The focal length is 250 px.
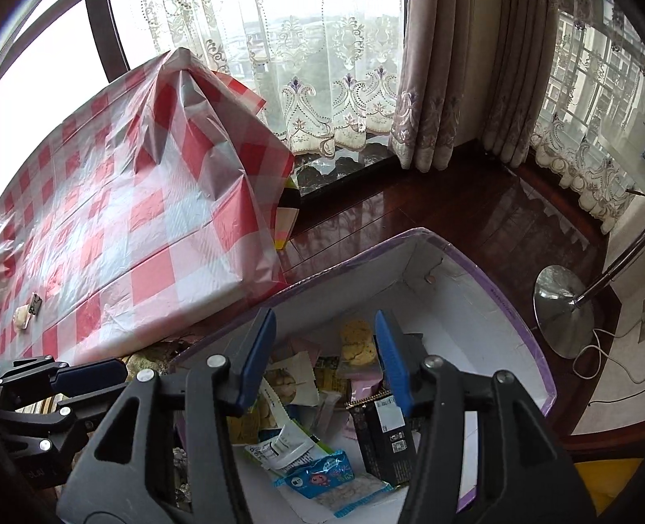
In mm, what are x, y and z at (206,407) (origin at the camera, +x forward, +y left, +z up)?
(57, 33, -41)

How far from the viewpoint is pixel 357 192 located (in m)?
1.12

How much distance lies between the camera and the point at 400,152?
0.98 meters

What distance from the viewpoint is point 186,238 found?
0.23m

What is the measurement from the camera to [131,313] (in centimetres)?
18.7

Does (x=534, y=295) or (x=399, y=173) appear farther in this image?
(x=399, y=173)

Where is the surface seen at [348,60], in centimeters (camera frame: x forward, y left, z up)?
(69.0, -9.2, 72.1)

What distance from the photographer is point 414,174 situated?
3.804ft

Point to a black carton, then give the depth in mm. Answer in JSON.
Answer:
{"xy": [384, 437], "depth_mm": 214}

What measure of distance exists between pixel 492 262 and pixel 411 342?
3.553 ft

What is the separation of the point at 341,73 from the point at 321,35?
0.18 meters

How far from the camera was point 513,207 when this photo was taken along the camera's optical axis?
1079mm

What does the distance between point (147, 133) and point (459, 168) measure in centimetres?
143.0

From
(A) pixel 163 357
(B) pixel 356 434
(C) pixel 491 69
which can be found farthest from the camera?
(C) pixel 491 69

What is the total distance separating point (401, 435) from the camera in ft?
0.70

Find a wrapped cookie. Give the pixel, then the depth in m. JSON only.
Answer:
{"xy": [356, 342], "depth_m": 0.282}

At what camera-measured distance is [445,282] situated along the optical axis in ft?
0.86

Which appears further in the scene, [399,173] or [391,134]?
[399,173]

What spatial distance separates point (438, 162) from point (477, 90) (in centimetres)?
46.5

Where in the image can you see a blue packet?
(323, 477)
